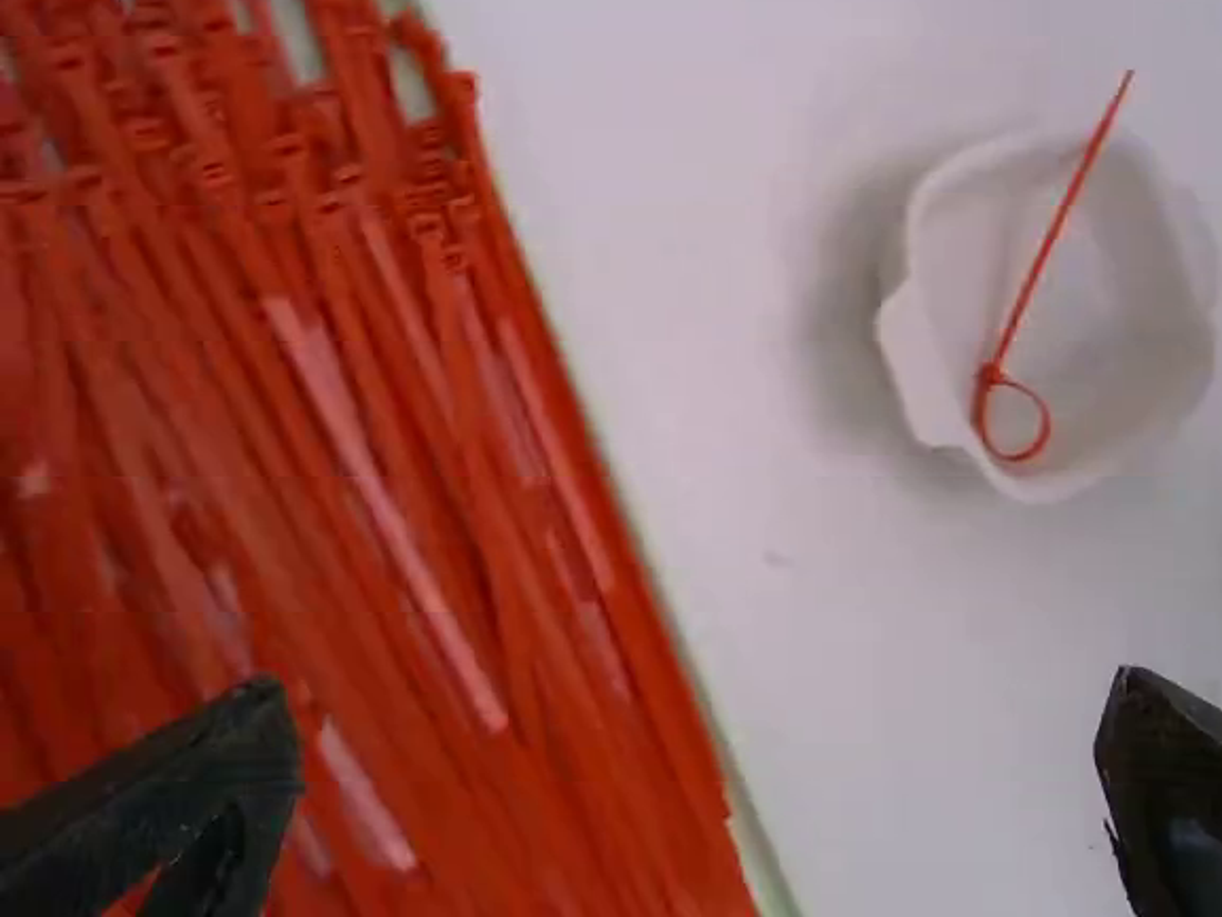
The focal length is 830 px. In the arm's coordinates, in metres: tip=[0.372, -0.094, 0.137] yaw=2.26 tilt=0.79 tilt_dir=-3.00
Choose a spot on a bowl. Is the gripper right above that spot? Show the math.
Bowl: pixel (1155, 356)
Spot straight below the gripper: (441, 640)
Error right in the picture: about 0.339 m
Error up in the picture: about 0.124 m
Picture right, in the arm's axes = (cos(yaw), sin(yaw)) = (cos(2.26), sin(2.26)) = (-0.636, 0.772)
Picture up, in the arm's axes = (-sin(yaw), cos(yaw)) = (-0.772, -0.636)
Move = error right * picture right + error up * picture up = 0.339 * (-0.636, 0.772) + 0.124 * (-0.772, -0.636) = (-0.311, 0.183) m
New position = tip + move = (0.372, -0.094) + (-0.311, 0.183) = (0.061, 0.089) m
Distance to move = sqrt((-0.311)^2 + 0.183^2) = 0.361 m
Lined up (within 0.02 m)? 0.361 >= 0.02, so no
